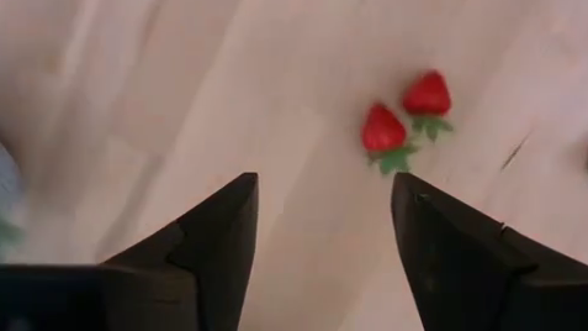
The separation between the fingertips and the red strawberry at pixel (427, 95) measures 18.5 centimeters.
